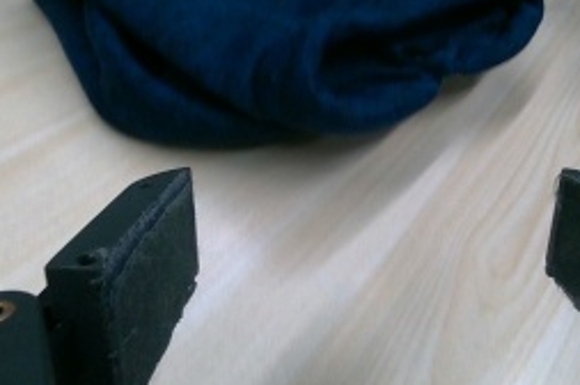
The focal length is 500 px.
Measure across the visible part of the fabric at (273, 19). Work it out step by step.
Real size ≈ 21.2 cm
Edge pixels: (49, 19), (539, 19)
Apparent size = 539 - 49 = 490 px
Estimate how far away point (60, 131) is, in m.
0.18
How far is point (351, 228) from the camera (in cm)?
17.6
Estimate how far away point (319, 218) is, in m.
0.18
